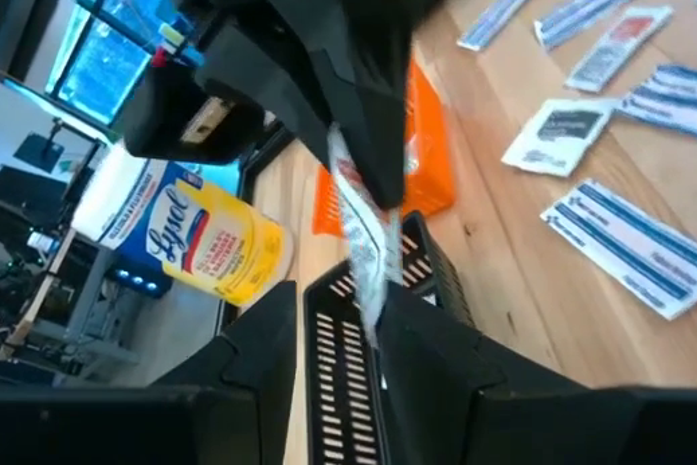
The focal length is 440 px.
Prompt: Does a band rising from the image's bottom edge touch the narrow bandage packet located at (666, 269) before it touches the small white packet located at (562, 129)?
Response: Yes

Prompt: To set a cup down right next to the narrow bandage packet located at (666, 269), which side of the image should it go on, left or right?
Response: Right

Prompt: If this photo were cropped to just its right half, would most of the small white packet located at (562, 129) survive the crop?
Response: Yes

